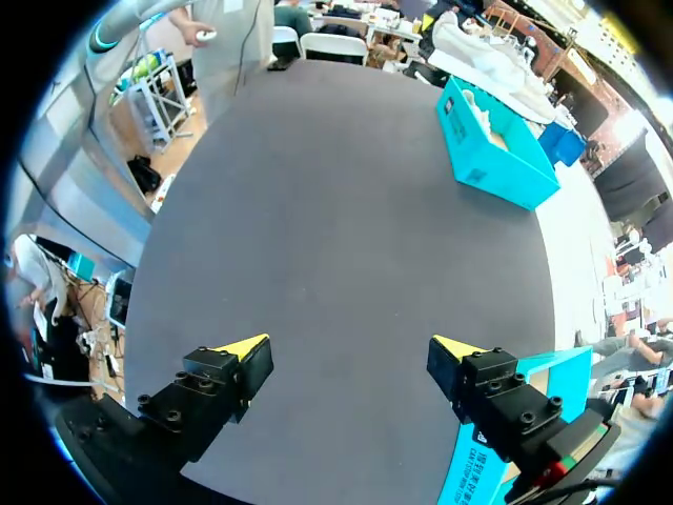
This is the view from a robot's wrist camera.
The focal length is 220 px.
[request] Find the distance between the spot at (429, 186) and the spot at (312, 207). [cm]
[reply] 25.4 centimetres.
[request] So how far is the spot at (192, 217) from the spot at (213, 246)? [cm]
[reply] 8.8 centimetres.
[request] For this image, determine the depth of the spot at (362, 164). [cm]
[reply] 43.1 centimetres.
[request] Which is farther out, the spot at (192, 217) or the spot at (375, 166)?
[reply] The spot at (375, 166).
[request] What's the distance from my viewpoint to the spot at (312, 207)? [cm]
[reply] 37.8 centimetres.
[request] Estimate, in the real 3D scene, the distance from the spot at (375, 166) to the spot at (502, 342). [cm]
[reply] 44.8 centimetres.
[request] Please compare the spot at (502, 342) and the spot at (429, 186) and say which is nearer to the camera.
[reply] The spot at (502, 342).
